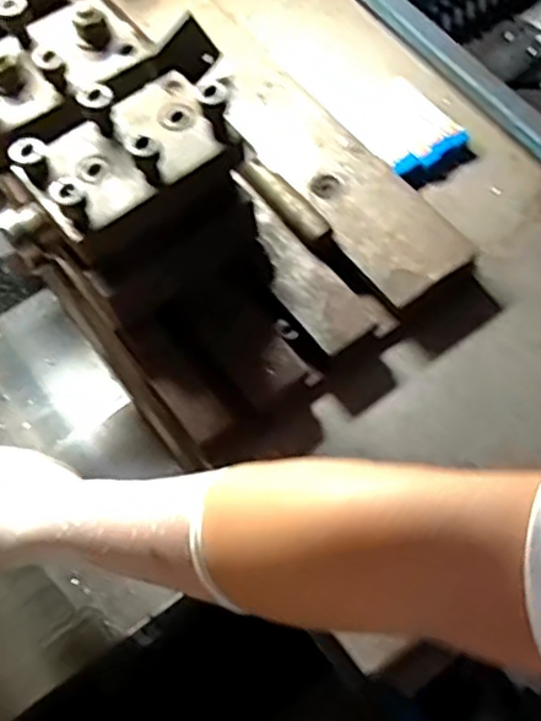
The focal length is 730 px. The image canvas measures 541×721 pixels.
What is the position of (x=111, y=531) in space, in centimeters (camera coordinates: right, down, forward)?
(-6.6, 7.2, 30.2)

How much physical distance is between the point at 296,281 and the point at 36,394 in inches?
10.02

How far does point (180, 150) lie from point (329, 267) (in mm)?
115

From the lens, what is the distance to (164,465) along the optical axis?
524 mm

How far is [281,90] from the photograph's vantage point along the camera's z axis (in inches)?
19.99

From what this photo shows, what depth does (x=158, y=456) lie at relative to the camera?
1.731 feet

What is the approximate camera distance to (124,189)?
1.181ft

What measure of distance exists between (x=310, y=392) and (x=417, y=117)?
22.1cm

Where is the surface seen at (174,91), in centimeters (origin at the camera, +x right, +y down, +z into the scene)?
(-4.7, -13.3, 38.8)

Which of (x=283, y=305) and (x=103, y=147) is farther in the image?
(x=283, y=305)

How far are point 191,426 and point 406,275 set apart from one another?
0.499 ft

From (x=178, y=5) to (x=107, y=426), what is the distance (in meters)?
0.303

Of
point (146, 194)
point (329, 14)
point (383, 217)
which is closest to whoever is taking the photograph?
point (146, 194)

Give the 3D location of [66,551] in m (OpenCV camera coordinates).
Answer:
(-0.088, 0.084, 0.318)

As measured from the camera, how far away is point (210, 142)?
1.212 feet

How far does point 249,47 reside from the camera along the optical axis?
0.524 m

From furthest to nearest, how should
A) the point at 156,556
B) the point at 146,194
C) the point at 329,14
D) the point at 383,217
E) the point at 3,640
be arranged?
the point at 3,640
the point at 329,14
the point at 383,217
the point at 146,194
the point at 156,556

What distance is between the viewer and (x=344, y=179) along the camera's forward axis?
47.1cm

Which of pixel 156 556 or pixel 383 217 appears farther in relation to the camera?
pixel 383 217

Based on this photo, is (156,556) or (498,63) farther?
(498,63)

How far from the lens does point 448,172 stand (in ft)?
1.631

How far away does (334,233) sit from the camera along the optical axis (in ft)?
1.471

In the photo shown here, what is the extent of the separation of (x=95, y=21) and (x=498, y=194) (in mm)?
261
